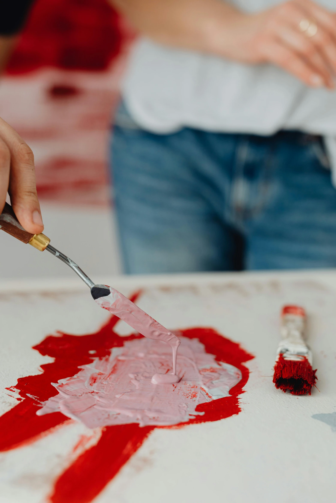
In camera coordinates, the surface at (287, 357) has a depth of 776 mm.
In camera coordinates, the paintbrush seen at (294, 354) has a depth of 783 mm.
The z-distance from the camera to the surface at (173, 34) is 1087 mm.
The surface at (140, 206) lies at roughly 1125 mm from the camera.
